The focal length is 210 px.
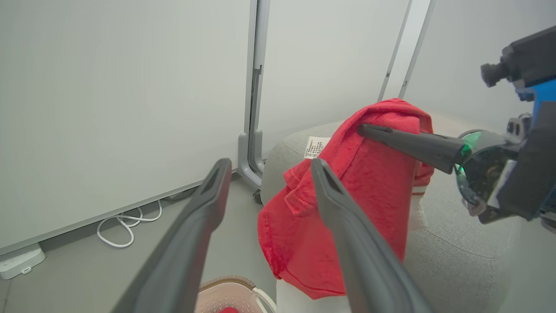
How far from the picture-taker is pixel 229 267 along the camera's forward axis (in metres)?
0.613

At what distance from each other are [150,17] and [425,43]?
1390 mm

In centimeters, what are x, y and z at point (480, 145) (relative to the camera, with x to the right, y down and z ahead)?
(13.8, -0.4, 14.0)

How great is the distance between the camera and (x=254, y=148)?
0.948 m

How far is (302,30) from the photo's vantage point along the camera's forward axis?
33.19 inches

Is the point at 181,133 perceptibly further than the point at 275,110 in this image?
No

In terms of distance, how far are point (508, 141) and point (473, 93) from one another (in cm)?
132.6

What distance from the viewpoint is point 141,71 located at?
55.2 cm

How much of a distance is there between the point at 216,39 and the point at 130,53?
0.244m

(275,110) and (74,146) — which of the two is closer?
(74,146)

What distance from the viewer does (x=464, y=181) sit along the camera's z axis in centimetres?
14.0

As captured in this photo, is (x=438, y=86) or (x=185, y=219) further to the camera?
(x=438, y=86)

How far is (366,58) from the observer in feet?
3.971

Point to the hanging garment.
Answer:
[360, 196]

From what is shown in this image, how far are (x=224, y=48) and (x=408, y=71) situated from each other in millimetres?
1191

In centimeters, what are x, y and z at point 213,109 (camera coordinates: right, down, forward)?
(-22.7, -14.4, 74.3)

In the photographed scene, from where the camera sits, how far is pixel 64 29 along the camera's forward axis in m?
0.422

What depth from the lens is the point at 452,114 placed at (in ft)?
3.829
